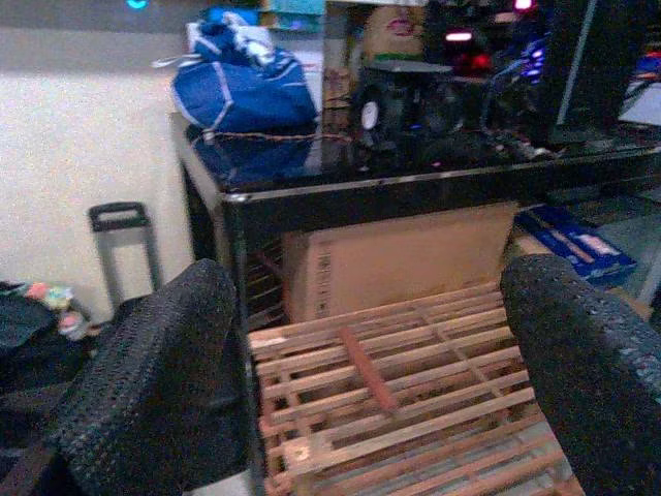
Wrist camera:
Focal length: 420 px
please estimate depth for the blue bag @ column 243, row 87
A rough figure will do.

It's about 0.87 m away.

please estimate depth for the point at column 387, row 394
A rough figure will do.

Depth: 0.53 m.

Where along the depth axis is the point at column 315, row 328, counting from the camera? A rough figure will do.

About 0.68 m.

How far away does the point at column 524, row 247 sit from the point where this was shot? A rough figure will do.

I'd estimate 0.96 m.

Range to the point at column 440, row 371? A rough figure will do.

The point at column 440, row 371 sits about 0.61 m away.

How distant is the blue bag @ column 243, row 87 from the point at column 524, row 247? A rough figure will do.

I'd say 0.71 m.

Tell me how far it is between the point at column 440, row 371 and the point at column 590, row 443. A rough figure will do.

Looks like 0.56 m.

